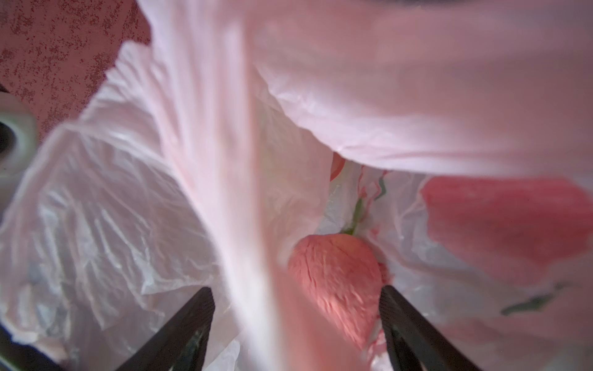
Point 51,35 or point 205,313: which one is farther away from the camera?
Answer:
Point 51,35, I'd say.
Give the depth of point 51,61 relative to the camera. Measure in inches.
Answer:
The camera is 17.0 inches from point 51,61.
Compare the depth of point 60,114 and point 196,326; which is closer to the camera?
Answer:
Closer: point 196,326
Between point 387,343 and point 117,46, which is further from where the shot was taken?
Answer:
Point 117,46 is the farther one.
